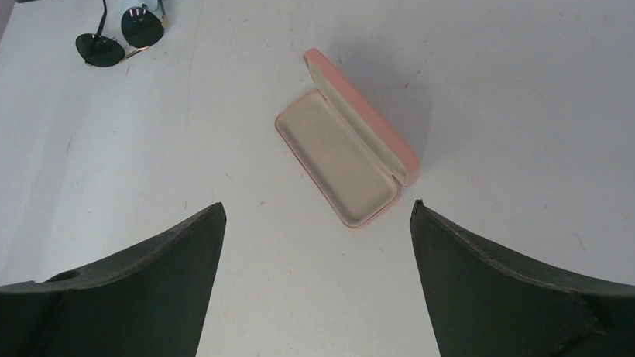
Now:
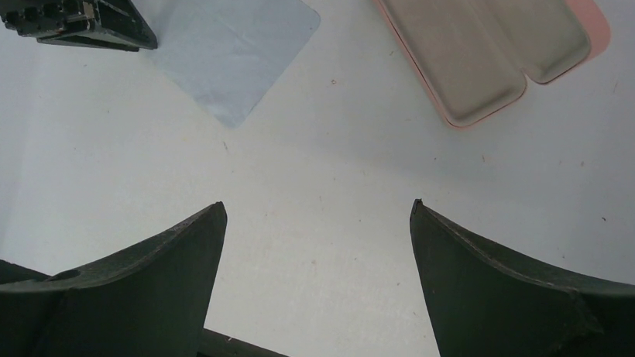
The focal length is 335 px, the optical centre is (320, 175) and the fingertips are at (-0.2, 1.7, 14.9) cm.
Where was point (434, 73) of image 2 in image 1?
[332, 185]
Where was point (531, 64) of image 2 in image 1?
[396, 171]
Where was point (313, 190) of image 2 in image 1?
[253, 291]
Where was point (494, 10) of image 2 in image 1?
[364, 136]
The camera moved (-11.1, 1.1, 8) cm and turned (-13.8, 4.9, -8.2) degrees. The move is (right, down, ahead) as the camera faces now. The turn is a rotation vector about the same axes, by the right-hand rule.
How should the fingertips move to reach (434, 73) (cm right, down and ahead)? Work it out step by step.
Match in image 1: (332, 185)
Lens distortion: small
Without the rotation = (332, 185) rotated by (13.8, -4.9, 8.2) degrees = (308, 103)
Parallax in x = 308 − 434 = -126 px
Pixels from centre = 308 − 320 = -12 px
Depth = (focal length × move right − pixels from centre × move ahead) ÷ parallax = (335 × (-11.1) − (-12) × 8) ÷ (-126) = (-3718.5 − (-96)) ÷ (-126) = -3622.5 ÷ (-126) = 28.8 cm
Right of the camera ≈ 9.9 cm
Down from the camera ≈ -8.9 cm
From the fingertips = (right, down, depth) − fingertips = (9.9, -8.9, 28.8) − (-0.2, 1.7, 14.9) = (10.1, -10.6, 13.9) cm
Would closing now pinch that exact spot? no
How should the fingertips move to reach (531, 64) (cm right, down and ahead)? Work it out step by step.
Match in image 1: (396, 171)
Lens distortion: small
Without the rotation = (396, 171) rotated by (13.8, -4.9, 8.2) degrees = (374, 99)
Parallax in x = 374 − 531 = -157 px
Pixels from centre = 374 − 320 = 54 px
Depth = (focal length × move right − pixels from centre × move ahead) ÷ parallax = (335 × (-11.1) − 54 × 8) ÷ (-157) = (-3718.5 − 432) ÷ (-157) = -4150.5 ÷ (-157) = 26.4 cm
Right of the camera ≈ 16.9 cm
Down from the camera ≈ -8.9 cm
From the fingertips = (right, down, depth) − fingertips = (16.9, -8.9, 26.4) − (-0.2, 1.7, 14.9) = (17.1, -10.6, 11.5) cm
Would closing now pinch that exact spot? no
